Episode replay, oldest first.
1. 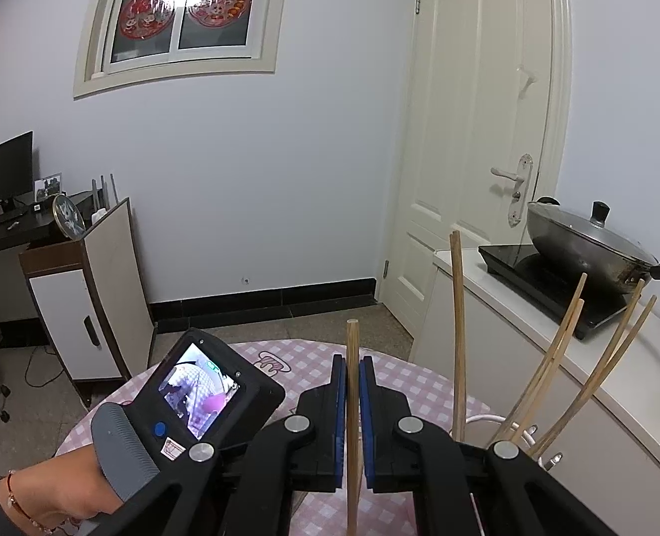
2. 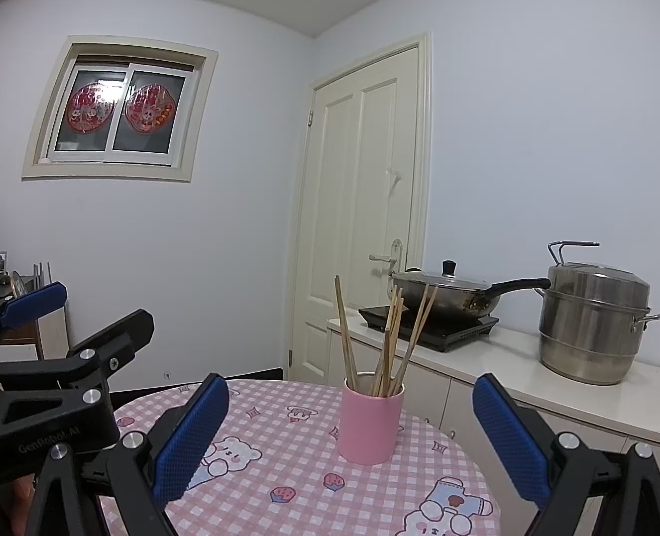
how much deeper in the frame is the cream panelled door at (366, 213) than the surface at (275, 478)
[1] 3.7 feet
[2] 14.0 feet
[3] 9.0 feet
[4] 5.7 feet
1
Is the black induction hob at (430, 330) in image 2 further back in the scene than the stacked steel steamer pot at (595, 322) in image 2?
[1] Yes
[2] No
1
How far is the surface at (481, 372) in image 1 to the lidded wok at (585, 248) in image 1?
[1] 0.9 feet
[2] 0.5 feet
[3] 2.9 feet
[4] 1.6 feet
1
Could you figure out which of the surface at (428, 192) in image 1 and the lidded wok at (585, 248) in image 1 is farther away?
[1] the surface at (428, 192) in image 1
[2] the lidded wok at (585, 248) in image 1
1
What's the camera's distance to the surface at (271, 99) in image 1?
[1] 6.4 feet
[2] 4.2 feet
2
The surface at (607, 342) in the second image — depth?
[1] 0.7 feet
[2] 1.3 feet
2
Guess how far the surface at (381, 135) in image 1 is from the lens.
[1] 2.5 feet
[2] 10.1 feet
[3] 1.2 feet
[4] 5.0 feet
4
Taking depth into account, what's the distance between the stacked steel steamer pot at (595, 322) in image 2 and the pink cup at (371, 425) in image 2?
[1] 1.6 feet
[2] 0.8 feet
1
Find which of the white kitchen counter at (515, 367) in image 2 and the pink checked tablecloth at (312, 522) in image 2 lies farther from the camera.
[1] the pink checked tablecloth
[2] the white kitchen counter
2
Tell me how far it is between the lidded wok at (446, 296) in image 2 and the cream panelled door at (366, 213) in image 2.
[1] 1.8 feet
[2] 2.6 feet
2
